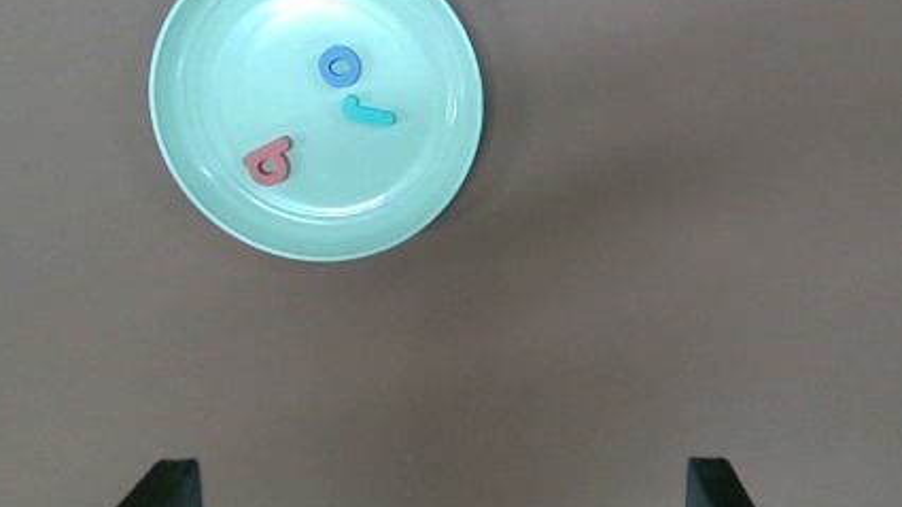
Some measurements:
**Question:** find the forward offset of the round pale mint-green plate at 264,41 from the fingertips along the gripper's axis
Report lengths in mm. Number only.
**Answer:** 344

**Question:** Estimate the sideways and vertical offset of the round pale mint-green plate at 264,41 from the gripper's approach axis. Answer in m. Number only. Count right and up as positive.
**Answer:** -0.13, 0.11

